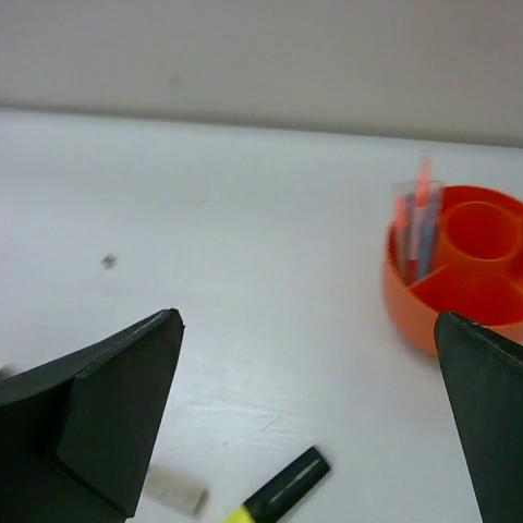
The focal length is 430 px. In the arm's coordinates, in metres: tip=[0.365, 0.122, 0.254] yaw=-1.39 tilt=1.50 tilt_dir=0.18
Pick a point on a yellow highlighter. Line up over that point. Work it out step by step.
Yellow highlighter: pixel (271, 501)
Where the gripper would land: (327, 468)
Offset right in the image ~ -0.044 m
Offset up in the image ~ -0.024 m
Image right, in the arm's axes = (cos(yaw), sin(yaw)) = (cos(-1.39), sin(-1.39)) = (0.180, -0.984)
Image up, in the arm's axes = (-sin(yaw), cos(yaw)) = (0.984, 0.180)
Move = offset right * image right + offset up * image up = -0.044 * (0.180, -0.984) + (-0.024) * (0.984, 0.180) = (-0.032, 0.039) m
New position = tip + move = (0.365, 0.122) + (-0.032, 0.039) = (0.333, 0.161) m
Distance to move = sqrt((-0.032)**2 + 0.039**2) = 0.050 m
Already lined up (within 0.02 m)? 0.050 >= 0.02, so no
